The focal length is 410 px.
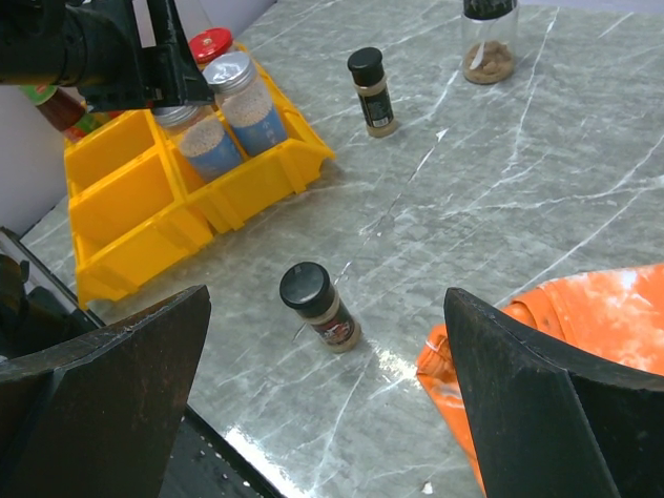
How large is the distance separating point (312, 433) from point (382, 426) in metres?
0.063

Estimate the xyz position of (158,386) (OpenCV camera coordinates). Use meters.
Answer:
(-0.046, 0.037, 0.110)

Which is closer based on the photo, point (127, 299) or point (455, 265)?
point (455, 265)

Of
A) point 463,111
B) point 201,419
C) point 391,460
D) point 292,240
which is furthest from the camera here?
point 463,111

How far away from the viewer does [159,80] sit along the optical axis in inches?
14.07

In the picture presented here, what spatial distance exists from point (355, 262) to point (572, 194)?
0.231 metres

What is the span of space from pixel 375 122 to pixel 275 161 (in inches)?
5.61

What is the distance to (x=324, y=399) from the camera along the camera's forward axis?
0.374 meters

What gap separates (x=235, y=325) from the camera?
0.444 meters

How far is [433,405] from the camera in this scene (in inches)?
13.54

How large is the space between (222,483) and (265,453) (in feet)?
0.145

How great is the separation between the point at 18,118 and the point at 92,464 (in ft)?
2.432

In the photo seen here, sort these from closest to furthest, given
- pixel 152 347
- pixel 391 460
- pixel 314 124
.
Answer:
1. pixel 152 347
2. pixel 391 460
3. pixel 314 124

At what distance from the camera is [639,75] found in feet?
1.544

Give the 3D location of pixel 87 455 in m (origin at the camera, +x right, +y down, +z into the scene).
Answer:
(-0.048, 0.040, 0.081)

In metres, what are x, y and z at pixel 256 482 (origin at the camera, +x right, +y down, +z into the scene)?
(-0.064, 0.200, 0.353)

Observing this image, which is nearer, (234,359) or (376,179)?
(234,359)

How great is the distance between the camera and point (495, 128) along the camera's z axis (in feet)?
1.601

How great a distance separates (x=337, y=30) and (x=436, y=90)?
0.263 meters

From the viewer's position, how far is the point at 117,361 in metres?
0.091

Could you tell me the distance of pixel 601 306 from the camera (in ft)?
1.023

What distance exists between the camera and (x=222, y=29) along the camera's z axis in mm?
525

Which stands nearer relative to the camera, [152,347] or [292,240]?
[152,347]
